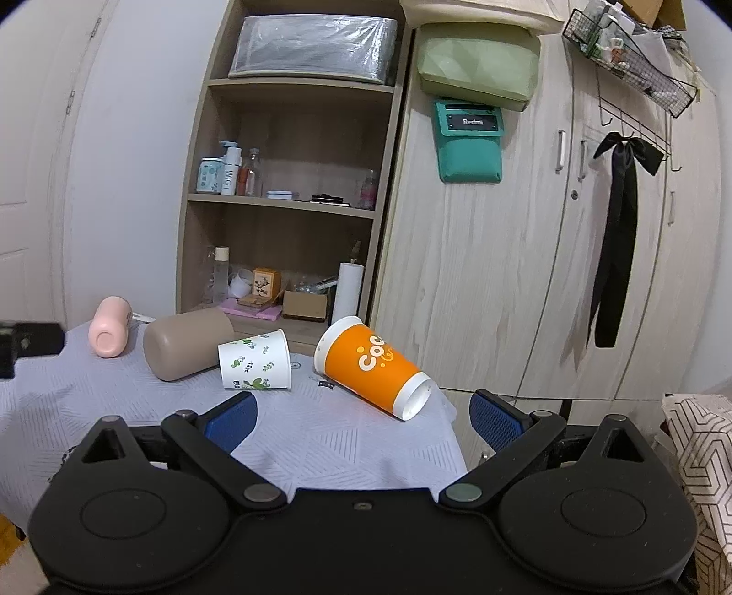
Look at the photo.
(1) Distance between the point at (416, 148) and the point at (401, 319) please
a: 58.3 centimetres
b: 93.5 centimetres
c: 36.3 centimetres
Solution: c
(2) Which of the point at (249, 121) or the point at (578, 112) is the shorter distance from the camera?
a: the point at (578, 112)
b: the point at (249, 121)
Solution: a
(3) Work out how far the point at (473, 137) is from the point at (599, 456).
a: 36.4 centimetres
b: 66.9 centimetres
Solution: b
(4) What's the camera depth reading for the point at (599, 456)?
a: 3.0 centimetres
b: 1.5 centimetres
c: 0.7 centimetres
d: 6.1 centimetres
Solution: d
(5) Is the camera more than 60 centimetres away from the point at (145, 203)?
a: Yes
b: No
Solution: a
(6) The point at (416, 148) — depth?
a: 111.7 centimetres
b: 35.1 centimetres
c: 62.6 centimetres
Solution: c
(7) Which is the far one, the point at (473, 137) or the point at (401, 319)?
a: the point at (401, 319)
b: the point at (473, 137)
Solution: a
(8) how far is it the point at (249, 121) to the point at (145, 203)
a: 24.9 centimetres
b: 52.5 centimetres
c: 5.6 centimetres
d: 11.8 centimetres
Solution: b
